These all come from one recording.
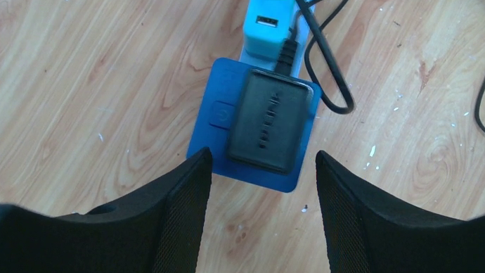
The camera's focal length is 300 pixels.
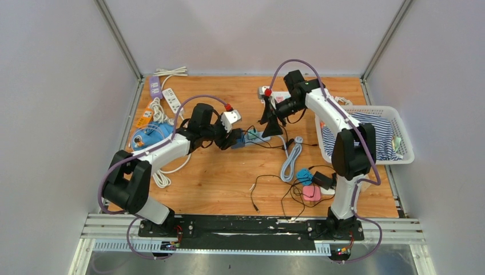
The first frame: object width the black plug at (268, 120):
2.5 cm
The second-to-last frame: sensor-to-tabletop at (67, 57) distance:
25.7 cm
